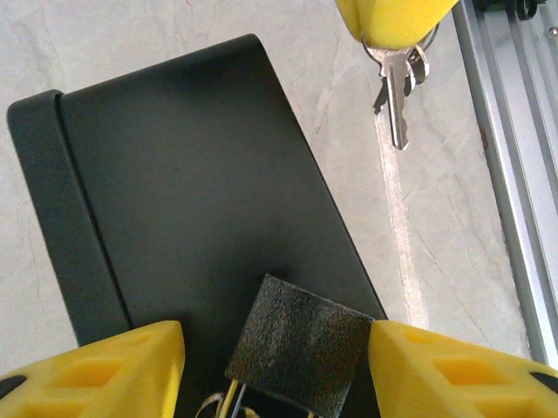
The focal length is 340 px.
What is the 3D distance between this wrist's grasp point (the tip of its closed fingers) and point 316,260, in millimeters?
25

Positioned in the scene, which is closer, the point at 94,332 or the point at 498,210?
the point at 94,332

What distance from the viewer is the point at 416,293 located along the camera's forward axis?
27.5cm

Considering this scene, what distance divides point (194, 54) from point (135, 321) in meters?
0.086

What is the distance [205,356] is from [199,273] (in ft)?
0.077

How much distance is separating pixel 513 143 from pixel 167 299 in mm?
326

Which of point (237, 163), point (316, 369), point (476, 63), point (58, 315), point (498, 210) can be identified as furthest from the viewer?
point (476, 63)

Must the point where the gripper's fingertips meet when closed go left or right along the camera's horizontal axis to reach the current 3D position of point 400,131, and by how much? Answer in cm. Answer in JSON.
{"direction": "right", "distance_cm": 3.6}

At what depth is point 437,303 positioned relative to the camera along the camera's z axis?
0.275 metres

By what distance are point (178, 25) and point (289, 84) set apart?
0.115 m

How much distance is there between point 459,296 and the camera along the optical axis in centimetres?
27.6

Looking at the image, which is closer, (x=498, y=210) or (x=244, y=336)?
(x=244, y=336)

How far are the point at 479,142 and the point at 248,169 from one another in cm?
27.4

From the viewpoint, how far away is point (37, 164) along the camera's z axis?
0.101 metres

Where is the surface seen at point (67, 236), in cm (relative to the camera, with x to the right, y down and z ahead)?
(-6.0, 0.8, 9.9)

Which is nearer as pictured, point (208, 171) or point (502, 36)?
point (208, 171)

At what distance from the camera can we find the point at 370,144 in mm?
294

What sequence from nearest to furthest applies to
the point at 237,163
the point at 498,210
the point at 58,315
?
the point at 237,163 → the point at 58,315 → the point at 498,210

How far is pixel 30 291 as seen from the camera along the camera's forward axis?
0.266 m

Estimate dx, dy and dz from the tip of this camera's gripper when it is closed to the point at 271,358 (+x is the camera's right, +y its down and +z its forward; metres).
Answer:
(-0.001, 0.002, -0.007)

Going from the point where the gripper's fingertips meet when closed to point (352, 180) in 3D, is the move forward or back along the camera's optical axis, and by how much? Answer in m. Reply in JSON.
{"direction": "forward", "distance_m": 0.196}

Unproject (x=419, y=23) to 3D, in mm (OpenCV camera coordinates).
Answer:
(36, -47, 84)

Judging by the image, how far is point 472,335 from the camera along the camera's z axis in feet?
0.891

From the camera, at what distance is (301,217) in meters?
0.104

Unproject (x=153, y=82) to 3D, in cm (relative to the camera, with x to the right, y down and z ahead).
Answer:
(-3.9, -4.1, 11.0)

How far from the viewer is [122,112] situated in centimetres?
10.7

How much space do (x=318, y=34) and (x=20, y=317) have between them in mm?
343
